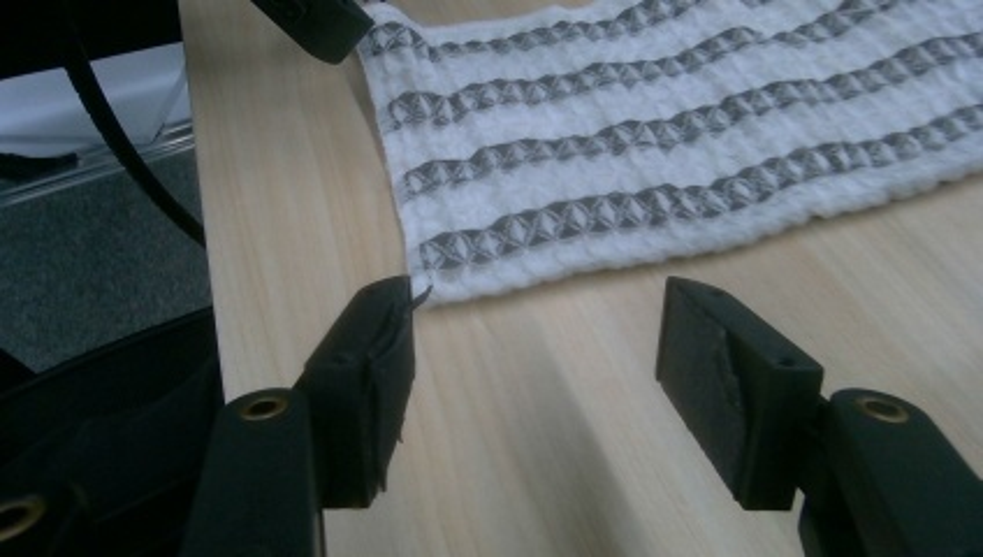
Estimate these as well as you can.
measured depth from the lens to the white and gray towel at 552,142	7.7 inches
